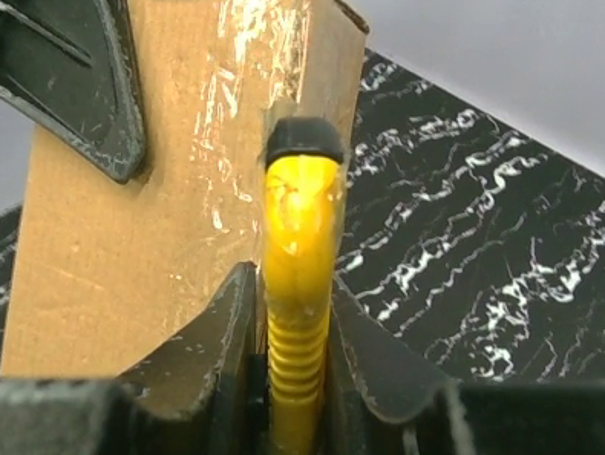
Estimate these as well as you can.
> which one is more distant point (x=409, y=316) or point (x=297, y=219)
point (x=409, y=316)
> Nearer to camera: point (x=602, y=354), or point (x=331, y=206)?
point (x=331, y=206)
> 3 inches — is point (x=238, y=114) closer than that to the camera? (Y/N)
N
